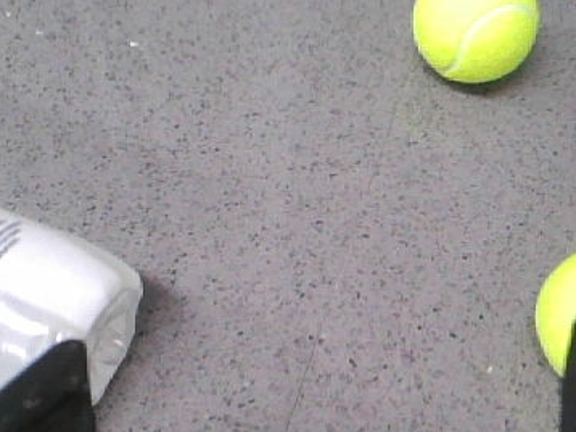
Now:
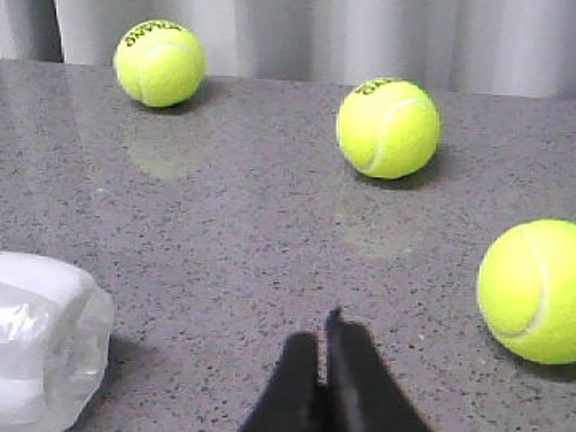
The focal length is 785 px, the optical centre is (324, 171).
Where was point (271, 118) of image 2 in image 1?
out of view
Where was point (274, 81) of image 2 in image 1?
out of view
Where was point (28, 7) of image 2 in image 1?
out of view
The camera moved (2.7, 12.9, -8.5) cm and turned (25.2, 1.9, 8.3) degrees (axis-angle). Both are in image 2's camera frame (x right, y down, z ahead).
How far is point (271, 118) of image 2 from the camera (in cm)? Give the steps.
Match in image 1: out of view, so can't triangulate
Estimated depth ≈ 61.4 cm
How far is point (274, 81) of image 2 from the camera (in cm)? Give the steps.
Match in image 1: out of view, so can't triangulate
Estimated depth ≈ 68.4 cm
